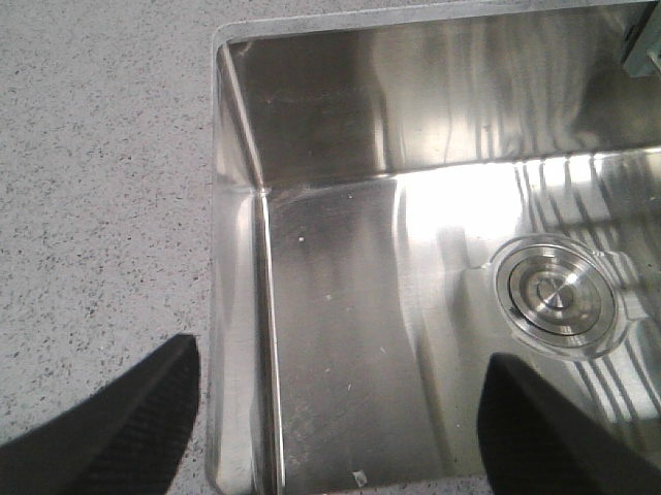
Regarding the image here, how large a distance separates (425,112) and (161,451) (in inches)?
18.41

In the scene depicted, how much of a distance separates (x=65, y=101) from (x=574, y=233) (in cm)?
49.7

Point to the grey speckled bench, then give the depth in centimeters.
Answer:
(93, 155), 33.3 centimeters

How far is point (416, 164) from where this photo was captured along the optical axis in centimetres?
57.6

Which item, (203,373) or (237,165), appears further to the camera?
(237,165)

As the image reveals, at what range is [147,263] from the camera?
11.35 inches

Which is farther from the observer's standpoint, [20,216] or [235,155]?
[235,155]

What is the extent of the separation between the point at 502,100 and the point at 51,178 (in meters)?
0.414

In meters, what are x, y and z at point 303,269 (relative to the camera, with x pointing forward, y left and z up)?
(0.516, 0.017, -0.046)

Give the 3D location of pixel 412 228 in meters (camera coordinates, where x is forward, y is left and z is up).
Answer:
(0.545, -0.099, -0.004)

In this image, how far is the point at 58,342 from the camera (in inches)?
10.38

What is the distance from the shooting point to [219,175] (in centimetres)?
34.1

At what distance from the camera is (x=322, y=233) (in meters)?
0.539

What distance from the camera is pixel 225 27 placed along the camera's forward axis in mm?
408

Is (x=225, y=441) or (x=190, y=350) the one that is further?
(x=225, y=441)

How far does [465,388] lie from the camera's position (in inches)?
18.09

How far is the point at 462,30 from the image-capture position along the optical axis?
43.5 cm

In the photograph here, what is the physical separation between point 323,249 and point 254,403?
18.7 cm
